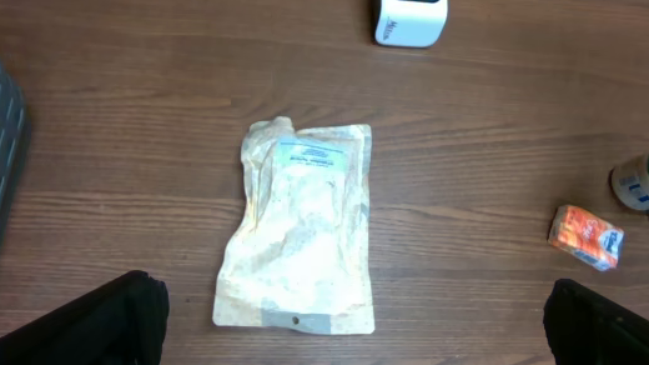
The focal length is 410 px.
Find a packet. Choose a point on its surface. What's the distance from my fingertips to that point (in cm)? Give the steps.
Where the fingertips would meet: pixel (348, 296), depth ≈ 9.5 cm
Packet: pixel (584, 234), depth ≈ 48.0 cm
Forward = object depth - fingertip depth = 48.0 - 9.5 = 38.5 cm
Right of the fingertips ≈ 27.8 cm
Down from the fingertips ≈ 6.4 cm
Total distance = sqrt(forward^2 + right^2 + down^2) = sqrt(38.5^2 + 27.8^2 + 6.4^2) = 47.9 cm
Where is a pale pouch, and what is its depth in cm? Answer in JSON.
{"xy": [293, 276], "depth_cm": 39.7}
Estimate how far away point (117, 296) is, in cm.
8.1
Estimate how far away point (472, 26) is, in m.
0.601
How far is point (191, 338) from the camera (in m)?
0.383
